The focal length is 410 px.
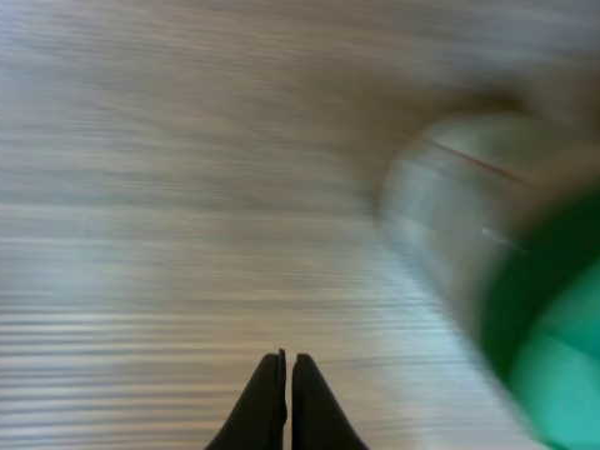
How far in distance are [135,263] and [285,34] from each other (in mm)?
96

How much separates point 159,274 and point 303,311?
60 millimetres

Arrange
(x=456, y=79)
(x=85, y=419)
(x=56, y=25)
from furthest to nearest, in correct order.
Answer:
1. (x=85, y=419)
2. (x=456, y=79)
3. (x=56, y=25)

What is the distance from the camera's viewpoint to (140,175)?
0.136 metres

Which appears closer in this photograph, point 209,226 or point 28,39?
point 28,39

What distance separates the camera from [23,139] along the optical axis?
0.126 m

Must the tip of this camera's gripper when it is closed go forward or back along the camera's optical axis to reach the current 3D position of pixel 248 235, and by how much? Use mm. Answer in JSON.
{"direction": "forward", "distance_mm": 56}

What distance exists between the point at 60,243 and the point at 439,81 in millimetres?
143

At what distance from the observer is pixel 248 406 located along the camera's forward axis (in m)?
0.067

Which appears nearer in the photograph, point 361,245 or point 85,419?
point 361,245

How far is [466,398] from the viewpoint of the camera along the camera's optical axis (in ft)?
0.677

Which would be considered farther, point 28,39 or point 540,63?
point 540,63

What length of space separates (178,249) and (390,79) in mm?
95

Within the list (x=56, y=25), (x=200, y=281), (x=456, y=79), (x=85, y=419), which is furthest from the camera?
(x=85, y=419)

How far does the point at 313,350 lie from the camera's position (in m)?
0.180

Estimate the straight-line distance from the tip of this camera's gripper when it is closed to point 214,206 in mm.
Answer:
70

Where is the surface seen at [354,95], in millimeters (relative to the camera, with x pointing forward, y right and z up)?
(132, 18, 42)

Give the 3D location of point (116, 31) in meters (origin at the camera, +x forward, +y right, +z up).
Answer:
(0.116, -0.053, 0.056)

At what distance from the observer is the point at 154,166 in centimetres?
13.5

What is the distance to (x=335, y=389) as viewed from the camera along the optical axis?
193 millimetres

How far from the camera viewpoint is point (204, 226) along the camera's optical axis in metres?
0.147

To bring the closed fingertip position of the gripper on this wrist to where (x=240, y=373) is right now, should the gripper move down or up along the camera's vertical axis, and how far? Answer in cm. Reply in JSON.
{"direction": "down", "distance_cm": 3.2}

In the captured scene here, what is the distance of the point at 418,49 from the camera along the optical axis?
0.128m

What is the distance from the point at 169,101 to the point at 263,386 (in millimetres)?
93

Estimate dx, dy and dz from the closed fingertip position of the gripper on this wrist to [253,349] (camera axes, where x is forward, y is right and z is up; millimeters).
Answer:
(81, -18, -20)

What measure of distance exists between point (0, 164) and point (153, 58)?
2.46 inches

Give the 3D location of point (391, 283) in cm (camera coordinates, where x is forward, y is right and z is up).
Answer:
(16.8, 3.8, -2.4)
